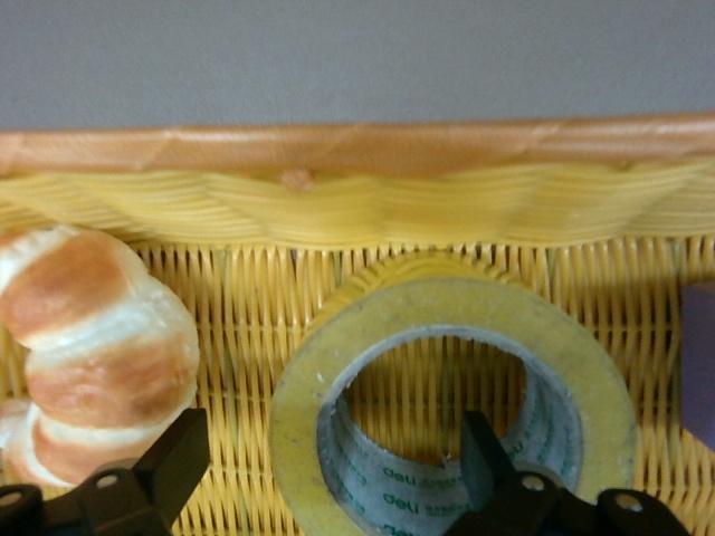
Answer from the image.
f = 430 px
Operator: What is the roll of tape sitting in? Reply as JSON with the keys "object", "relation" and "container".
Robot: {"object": "roll of tape", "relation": "in", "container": "yellow woven basket"}
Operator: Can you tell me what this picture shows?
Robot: A close view from above of a yellow woven basket holding a croissant-like bread, a roll of tape and part of a purple object, with black gripper fingers at the bottom edge.
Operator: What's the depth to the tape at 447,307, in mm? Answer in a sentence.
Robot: The camera is separated from the tape at 447,307 by 122 mm.
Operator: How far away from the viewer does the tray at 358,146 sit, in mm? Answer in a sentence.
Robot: The depth of the tray at 358,146 is 106 mm.
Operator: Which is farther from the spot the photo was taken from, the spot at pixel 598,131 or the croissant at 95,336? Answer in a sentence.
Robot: Of the spot at pixel 598,131 and the croissant at 95,336, the one sitting further away is the croissant at 95,336.
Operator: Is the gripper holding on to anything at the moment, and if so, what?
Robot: No, nothing is gripped
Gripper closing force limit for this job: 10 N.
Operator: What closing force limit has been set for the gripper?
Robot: The gripper's closing force limit is 10 N.
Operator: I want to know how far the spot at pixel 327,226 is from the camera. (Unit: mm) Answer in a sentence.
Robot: The image puts the spot at pixel 327,226 at a depth of 148 mm.
